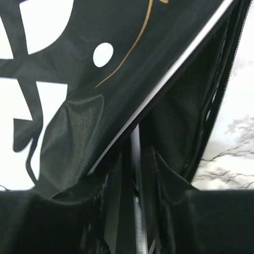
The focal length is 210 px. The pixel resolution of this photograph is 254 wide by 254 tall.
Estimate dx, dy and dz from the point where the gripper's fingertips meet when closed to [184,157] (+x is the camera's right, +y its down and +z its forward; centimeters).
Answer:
(4.4, 0.7, 2.9)

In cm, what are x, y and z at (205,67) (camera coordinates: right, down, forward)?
(6.2, -4.7, 15.8)

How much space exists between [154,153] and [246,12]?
12.5 cm

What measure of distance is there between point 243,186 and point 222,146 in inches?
1.61

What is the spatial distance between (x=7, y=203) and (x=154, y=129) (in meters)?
0.138

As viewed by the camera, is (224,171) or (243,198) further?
(224,171)

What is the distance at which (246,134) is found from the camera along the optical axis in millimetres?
165

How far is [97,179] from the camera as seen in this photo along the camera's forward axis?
0.308 ft

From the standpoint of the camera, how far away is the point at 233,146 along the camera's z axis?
0.170 metres

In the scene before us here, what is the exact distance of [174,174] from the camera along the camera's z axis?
96 mm

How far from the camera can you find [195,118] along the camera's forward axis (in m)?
0.169

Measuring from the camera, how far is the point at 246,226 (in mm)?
29

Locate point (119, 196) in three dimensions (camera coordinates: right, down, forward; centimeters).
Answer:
(-0.5, 4.3, 12.8)

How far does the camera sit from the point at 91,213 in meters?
0.066

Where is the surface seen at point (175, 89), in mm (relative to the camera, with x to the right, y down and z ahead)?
(39, -30, 164)

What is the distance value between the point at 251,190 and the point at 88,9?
0.160 meters

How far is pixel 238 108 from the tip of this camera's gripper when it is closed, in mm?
93

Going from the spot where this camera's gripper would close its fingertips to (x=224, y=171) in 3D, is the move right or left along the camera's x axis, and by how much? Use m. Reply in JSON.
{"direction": "right", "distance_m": 0.080}

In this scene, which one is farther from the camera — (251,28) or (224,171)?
(224,171)

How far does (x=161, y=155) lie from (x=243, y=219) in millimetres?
148

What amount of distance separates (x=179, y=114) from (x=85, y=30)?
3.76 inches

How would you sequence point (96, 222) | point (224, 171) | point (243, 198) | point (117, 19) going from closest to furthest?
point (243, 198) < point (96, 222) < point (117, 19) < point (224, 171)

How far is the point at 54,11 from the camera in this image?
15.4 cm

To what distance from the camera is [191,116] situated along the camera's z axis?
6.63 inches

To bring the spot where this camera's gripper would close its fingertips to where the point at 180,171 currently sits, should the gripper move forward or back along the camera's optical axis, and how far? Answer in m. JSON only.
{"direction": "forward", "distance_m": 0.031}

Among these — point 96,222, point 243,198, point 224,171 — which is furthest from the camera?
point 224,171

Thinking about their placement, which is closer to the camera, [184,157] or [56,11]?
[56,11]
